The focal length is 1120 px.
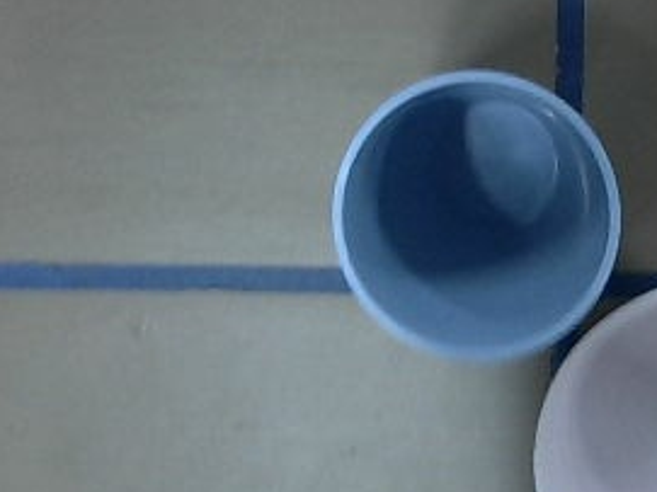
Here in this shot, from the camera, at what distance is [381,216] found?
0.364 metres

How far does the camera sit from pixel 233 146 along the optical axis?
1.218ft

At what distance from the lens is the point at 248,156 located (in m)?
0.371

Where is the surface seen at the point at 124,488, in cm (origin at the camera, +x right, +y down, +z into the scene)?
(-6.6, 8.0, 40.0)

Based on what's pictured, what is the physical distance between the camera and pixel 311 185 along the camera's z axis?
14.57 inches

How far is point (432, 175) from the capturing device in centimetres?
36.5

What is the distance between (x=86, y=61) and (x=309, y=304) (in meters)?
0.106

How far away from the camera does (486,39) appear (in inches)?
13.75

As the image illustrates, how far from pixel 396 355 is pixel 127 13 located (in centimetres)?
14.1

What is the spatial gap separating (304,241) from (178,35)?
0.078m

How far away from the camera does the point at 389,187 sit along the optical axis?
1.203ft

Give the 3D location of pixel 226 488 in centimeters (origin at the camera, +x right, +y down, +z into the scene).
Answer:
(-3.3, 8.0, 39.5)

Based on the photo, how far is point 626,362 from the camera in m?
0.361

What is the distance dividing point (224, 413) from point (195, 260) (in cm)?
5.2

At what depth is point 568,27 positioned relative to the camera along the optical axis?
344mm

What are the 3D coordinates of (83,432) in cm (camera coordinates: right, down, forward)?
(-8.0, 6.1, 39.8)
